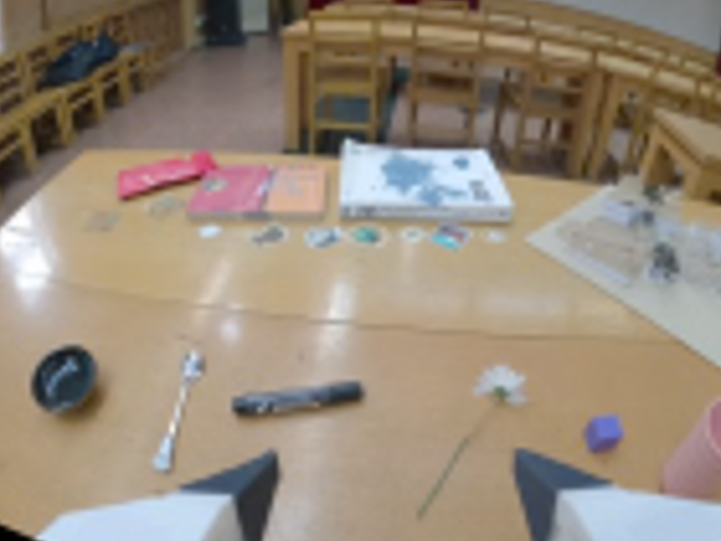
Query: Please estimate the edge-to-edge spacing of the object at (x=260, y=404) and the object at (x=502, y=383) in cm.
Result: 12cm
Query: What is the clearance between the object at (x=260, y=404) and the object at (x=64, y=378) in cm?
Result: 17cm
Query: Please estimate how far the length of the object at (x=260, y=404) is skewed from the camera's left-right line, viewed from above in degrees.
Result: 13°
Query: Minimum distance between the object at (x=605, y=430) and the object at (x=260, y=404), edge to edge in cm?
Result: 24cm
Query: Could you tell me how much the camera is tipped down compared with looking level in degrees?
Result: 40°
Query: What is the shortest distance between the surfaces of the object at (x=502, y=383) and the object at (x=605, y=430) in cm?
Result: 8cm
